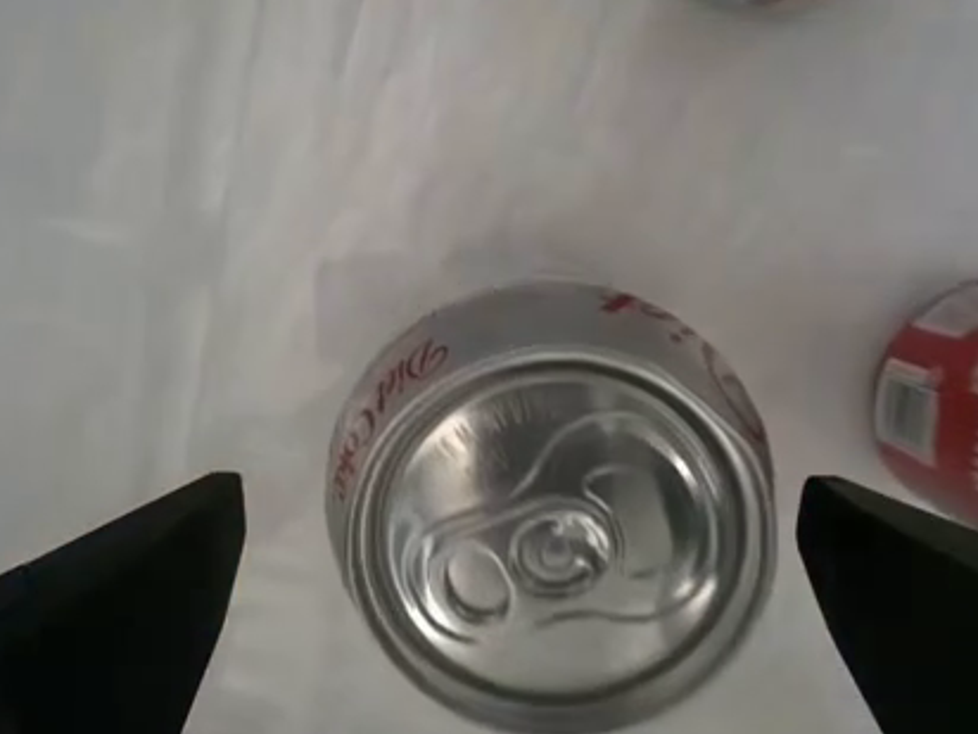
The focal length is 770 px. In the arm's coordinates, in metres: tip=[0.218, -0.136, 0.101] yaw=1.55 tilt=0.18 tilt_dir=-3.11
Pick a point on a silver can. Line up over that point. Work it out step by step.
Silver can: at (554, 509)
Spot straight below the gripper: (495, 512)
Error right in the image ≈ 0.007 m
Error up in the image ≈ 0.004 m
Image right, in the arm's axes = (cos(yaw), sin(yaw)) = (cos(1.55), sin(1.55)) = (0.021, 1.000)
Image up, in the arm's axes = (-sin(yaw), cos(yaw)) = (-1.000, 0.021)
Move = error right × image right + error up × image up = 0.007 × (0.021, 1.000) + 0.004 × (-1.000, 0.021) = (-0.004, 0.007) m
Target = tip + move = (0.218, -0.136) + (-0.004, 0.007) = (0.214, -0.129) m
Distance to move = √((-0.004)² + 0.007²) = 0.008 m
Lined up to begin with (within 0.02 m)? 0.008 < 0.02, so yes
